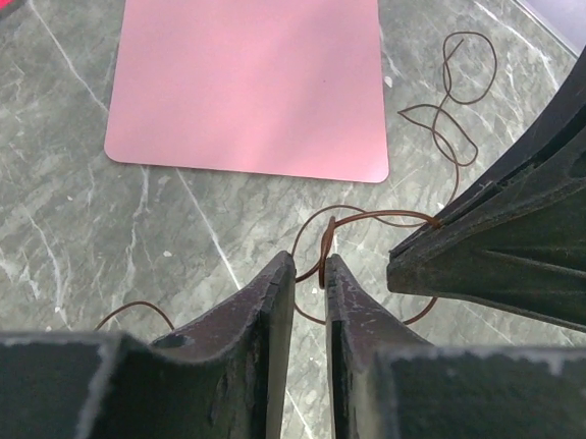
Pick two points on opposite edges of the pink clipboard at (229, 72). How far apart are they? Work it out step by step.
Physical size ~ 21.9 cm
Edge pixels: (115, 72), (380, 72)
Size in pixels = 380 - 115 = 265 px
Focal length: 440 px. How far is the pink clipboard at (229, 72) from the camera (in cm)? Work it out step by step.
Depth = focal length * physical size / size in pixels = 440 * 21.9 / 265 = 36.4 cm
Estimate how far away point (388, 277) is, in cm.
16.4
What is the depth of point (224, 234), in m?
0.321
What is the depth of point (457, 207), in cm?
15.2
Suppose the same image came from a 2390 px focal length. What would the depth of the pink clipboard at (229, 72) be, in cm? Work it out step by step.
Depth = focal length * physical size / size in pixels = 2390 * 21.9 / 265 = 197.5 cm
